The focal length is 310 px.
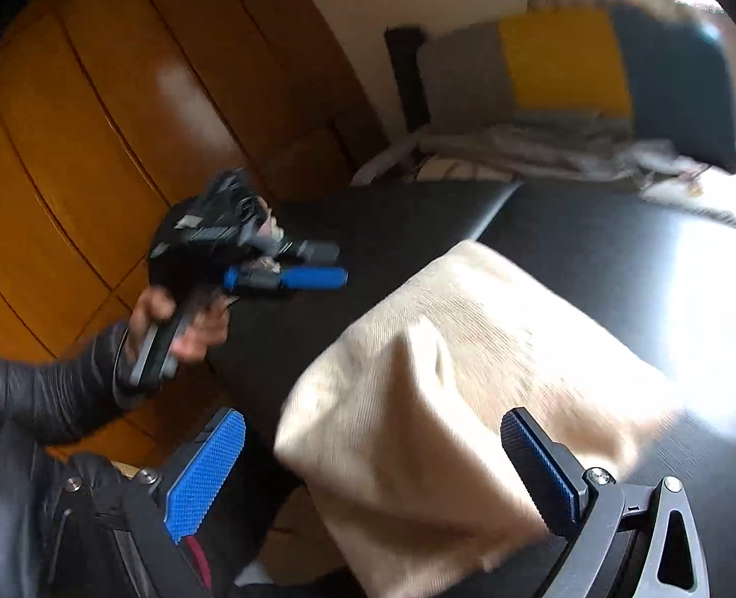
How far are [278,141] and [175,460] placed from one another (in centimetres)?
135.9

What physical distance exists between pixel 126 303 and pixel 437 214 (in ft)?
3.667

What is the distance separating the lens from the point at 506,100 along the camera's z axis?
0.808 m

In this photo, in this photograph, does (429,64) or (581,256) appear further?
(429,64)

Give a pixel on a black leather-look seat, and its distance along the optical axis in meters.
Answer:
[597,246], 0.335 meters

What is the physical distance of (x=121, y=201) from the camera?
80.1cm

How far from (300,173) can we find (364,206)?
2.358 feet

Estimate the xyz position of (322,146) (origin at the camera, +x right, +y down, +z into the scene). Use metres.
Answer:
(-0.212, -0.705, 1.299)

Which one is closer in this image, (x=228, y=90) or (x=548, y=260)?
(x=548, y=260)

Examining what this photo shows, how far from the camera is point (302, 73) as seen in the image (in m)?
1.131

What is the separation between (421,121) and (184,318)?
118.9 cm

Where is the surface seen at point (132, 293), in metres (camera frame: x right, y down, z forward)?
(-0.892, -0.031, 0.927)

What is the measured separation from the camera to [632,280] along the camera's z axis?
275mm

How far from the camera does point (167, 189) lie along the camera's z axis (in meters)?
0.924

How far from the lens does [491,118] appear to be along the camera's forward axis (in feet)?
2.911

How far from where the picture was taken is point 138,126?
752 mm

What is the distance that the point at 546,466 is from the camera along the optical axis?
0.226ft
